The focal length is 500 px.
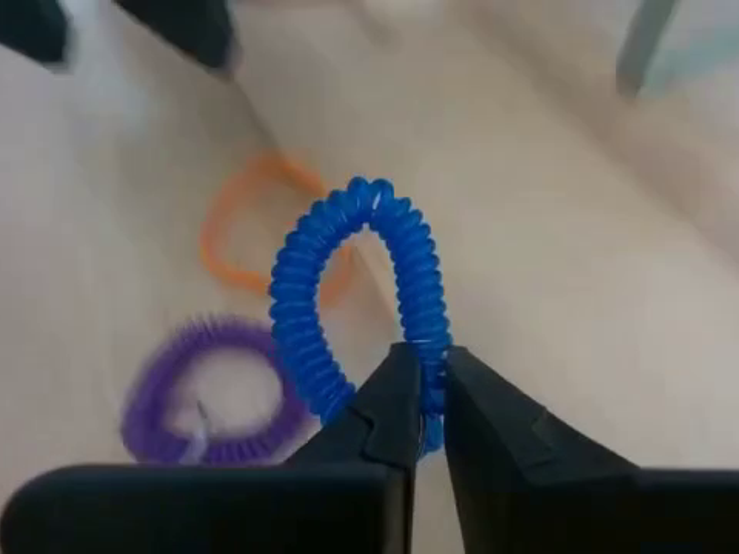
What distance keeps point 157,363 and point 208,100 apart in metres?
0.128

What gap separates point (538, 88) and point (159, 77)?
17.7cm

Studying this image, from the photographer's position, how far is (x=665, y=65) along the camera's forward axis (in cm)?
22.6

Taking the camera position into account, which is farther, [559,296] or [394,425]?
[559,296]

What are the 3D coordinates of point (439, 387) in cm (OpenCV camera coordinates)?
(1.4, 2.2, 9.9)

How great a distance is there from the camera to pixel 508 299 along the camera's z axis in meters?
0.165

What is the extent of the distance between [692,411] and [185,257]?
17.3 centimetres

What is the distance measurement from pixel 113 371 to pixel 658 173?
21.0cm

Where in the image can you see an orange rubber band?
(248,231)

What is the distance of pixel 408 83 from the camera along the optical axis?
9.01 inches

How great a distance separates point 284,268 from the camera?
4.38 inches

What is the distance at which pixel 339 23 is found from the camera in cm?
25.7

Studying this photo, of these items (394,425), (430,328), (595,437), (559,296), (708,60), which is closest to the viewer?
(394,425)

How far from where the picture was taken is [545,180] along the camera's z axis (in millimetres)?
193

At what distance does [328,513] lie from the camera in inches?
1.36

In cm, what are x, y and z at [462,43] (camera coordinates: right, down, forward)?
(4.6, -11.5, 24.4)

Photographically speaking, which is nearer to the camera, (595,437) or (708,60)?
(595,437)

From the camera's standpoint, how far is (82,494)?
3.5 centimetres
